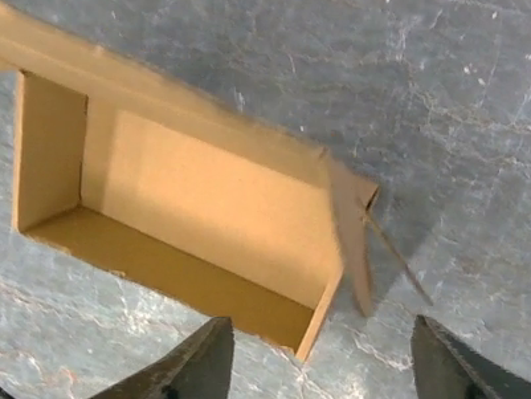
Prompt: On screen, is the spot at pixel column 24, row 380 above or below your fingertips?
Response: Below

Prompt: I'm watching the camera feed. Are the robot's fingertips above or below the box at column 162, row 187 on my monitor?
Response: Below

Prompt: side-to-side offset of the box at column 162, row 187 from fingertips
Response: Left: 95 millimeters

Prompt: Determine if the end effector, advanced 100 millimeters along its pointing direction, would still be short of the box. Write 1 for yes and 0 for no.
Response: 1

